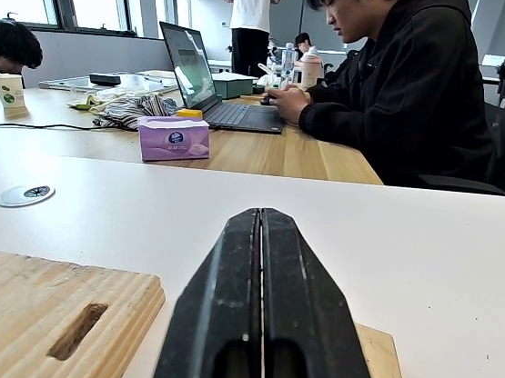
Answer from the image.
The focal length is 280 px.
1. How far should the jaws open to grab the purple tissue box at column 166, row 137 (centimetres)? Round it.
12 centimetres.
